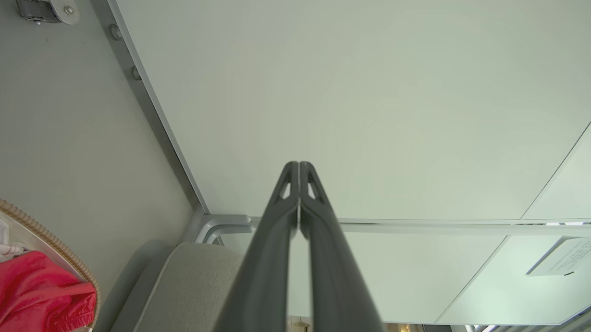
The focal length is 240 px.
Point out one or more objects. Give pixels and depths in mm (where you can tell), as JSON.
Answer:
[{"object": "clothing", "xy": [32, 293]}, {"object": "seat", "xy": [190, 288], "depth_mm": 568}]

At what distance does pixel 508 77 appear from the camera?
1.609 ft

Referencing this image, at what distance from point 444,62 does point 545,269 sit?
1.11m

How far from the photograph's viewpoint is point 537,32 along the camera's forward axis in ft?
1.40

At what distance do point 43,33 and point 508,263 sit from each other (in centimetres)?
163.1

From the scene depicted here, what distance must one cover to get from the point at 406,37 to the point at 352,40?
0.11 m

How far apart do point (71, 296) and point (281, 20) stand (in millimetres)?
615

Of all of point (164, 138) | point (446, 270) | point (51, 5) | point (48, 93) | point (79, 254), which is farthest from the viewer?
point (446, 270)

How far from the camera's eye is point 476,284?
110.2cm

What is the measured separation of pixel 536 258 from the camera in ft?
3.03

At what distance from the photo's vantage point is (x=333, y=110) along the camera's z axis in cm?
60.0

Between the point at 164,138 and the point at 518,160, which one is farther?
the point at 164,138

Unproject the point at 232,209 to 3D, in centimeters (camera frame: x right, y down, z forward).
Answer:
(-24.2, 17.0, 91.5)

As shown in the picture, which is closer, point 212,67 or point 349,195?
point 212,67

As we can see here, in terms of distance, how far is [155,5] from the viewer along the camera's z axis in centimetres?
47.1

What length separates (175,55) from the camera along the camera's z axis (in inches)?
21.18

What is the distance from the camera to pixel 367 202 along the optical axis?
81.8 centimetres

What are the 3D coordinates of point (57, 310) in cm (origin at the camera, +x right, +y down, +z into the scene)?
(-34.8, 21.4, 32.2)
